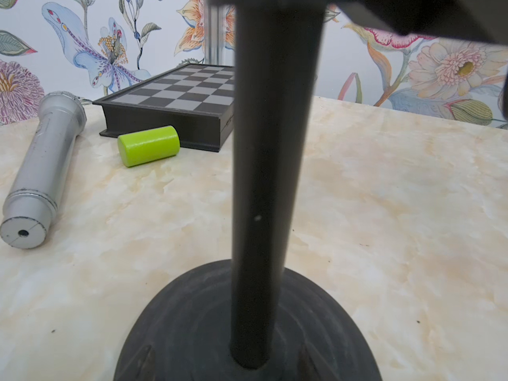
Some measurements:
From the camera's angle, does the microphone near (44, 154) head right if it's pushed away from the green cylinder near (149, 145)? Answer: no
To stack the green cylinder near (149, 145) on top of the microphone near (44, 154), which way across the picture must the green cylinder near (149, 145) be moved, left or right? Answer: left
